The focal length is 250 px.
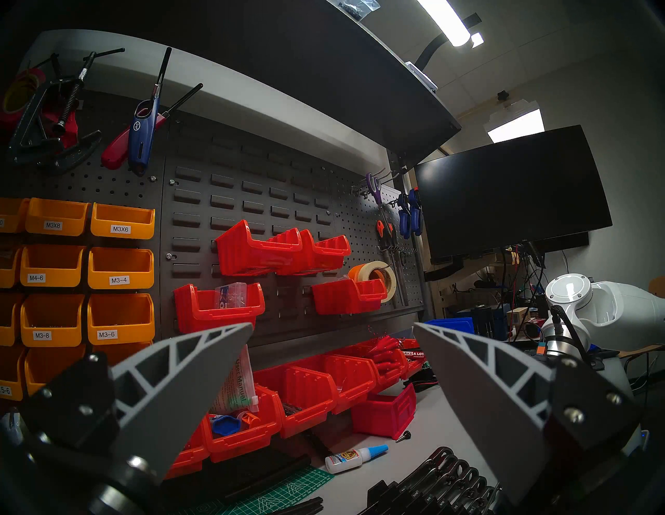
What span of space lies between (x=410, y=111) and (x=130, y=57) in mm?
888

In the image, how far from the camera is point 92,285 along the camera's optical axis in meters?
0.291

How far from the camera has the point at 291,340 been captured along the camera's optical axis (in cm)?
63.3

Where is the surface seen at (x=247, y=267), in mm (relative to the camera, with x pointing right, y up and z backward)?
(-140, -15, -416)

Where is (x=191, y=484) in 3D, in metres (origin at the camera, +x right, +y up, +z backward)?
(-0.221, -0.356, -0.317)

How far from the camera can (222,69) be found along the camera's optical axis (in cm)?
72.1

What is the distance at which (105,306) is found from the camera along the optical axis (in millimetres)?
334

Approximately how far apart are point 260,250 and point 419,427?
0.463 m

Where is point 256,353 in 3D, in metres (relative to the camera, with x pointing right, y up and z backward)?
(-0.169, -0.215, -0.555)

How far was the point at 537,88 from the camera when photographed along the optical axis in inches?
61.04

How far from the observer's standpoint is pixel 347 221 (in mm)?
808

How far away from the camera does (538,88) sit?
1547mm

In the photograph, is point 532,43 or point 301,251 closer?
point 301,251

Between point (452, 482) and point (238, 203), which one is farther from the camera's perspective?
point (238, 203)

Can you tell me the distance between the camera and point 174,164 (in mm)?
479

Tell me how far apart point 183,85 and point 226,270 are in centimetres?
58.2

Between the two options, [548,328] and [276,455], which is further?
[276,455]

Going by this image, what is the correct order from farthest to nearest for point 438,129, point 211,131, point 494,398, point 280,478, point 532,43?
point 532,43
point 438,129
point 211,131
point 280,478
point 494,398

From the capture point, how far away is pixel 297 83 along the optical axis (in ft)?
2.242

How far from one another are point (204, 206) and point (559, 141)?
1.096 metres

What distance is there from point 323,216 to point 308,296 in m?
0.243

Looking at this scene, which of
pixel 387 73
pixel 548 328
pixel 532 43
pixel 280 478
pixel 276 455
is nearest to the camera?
pixel 548 328

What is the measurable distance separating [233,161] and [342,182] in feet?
1.230
